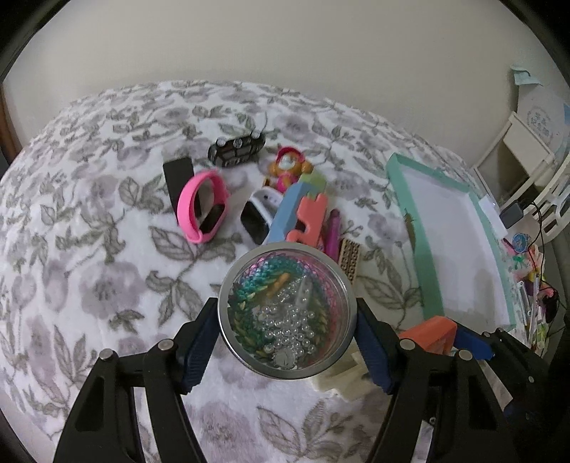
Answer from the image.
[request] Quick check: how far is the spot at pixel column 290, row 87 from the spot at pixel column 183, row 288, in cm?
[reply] Approximately 48.0 centimetres.
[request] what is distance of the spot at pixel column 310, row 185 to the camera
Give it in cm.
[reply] It's about 19.3 centimetres away.
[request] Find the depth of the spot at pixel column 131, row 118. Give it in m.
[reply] Around 0.272 metres.
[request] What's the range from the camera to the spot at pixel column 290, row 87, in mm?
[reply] 411 millimetres or so.
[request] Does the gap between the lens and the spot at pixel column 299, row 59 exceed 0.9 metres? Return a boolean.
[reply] false
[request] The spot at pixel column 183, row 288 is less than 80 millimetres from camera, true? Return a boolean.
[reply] false
